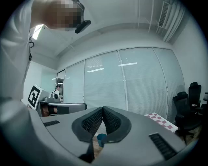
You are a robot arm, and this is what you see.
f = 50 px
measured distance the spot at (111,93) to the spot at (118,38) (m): 1.68
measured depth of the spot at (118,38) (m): 1.23
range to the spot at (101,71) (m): 1.21
